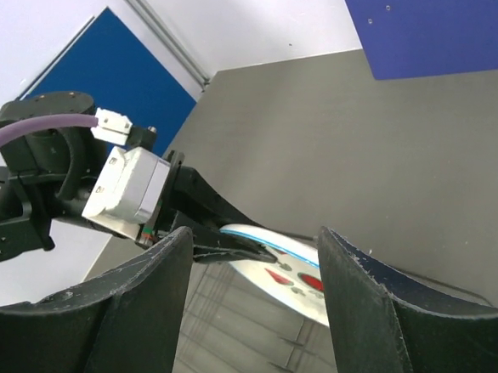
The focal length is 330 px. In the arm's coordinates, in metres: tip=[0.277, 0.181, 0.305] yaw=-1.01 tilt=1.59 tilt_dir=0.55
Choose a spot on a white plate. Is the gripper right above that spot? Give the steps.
White plate: pixel (291, 279)
Where the gripper would land: (400, 369)
Offset right in the picture ≈ -0.063 m
Offset up in the picture ≈ 0.065 m
Picture right, in the arm's axes = (cos(yaw), sin(yaw)) = (cos(-1.01), sin(-1.01)) = (0.532, -0.847)
Picture up, in the arm's axes = (-sin(yaw), cos(yaw)) = (0.847, 0.532)
Move = offset right * picture right + offset up * picture up = -0.063 * (0.532, -0.847) + 0.065 * (0.847, 0.532) = (0.022, 0.088) m
Goal = tip + move = (0.277, 0.181) + (0.022, 0.088) = (0.299, 0.269) m
Distance to move = sqrt(0.022^2 + 0.088^2) = 0.091 m
Lined up (within 0.02 m)? 0.091 >= 0.02, so no
